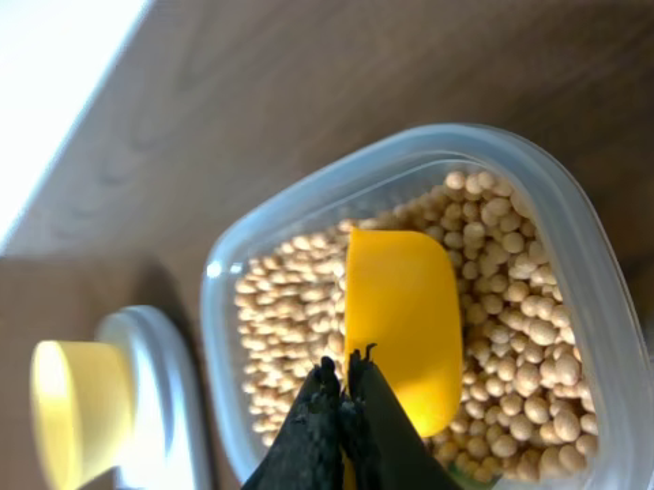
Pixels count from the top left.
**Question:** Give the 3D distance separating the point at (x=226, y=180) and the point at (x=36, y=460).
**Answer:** It comes to 70.5 centimetres.

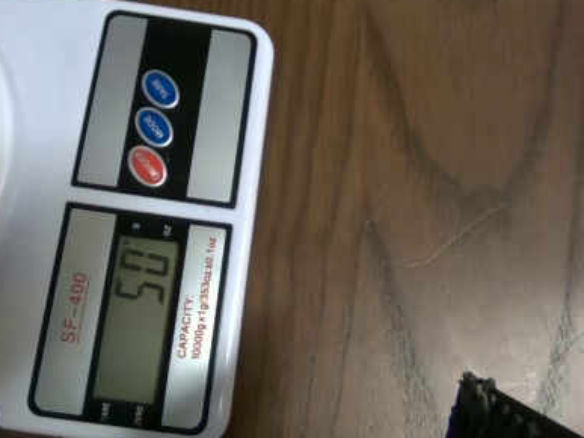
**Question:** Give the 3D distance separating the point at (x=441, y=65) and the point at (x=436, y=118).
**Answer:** It comes to 2.2 centimetres.

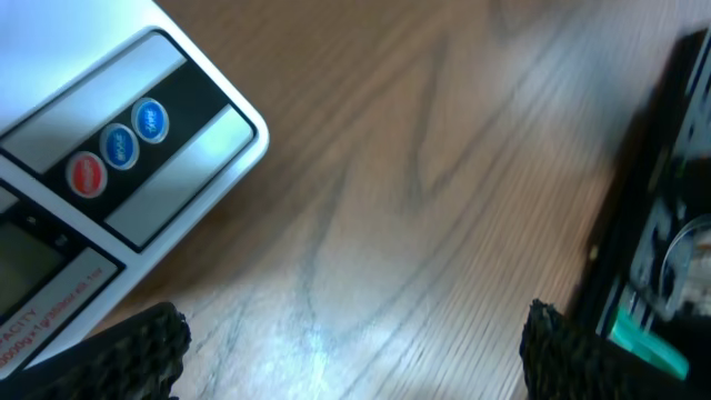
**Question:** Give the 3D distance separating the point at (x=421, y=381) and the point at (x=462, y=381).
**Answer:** It comes to 3.1 centimetres.

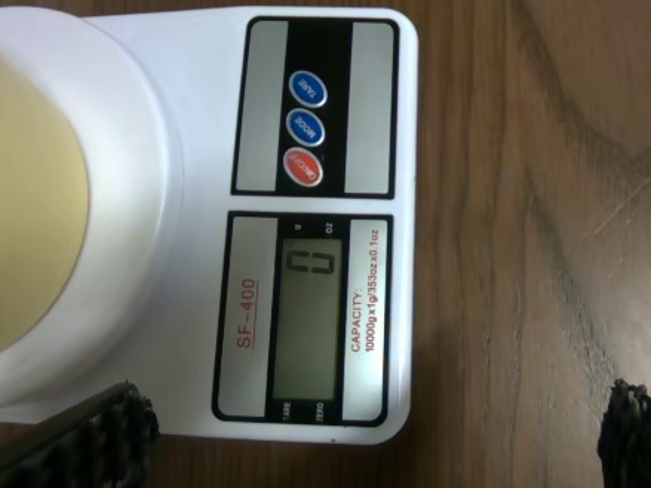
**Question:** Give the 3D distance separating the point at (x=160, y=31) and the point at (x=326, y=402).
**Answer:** It comes to 14.9 centimetres.

